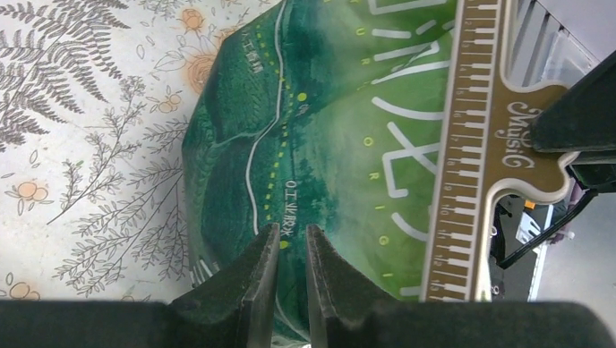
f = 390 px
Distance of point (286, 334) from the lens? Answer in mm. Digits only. 163
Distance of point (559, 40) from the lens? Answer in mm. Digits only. 561
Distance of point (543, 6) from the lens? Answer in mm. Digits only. 574
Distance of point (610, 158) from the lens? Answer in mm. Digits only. 134
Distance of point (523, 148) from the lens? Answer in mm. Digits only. 136
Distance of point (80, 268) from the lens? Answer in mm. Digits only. 230
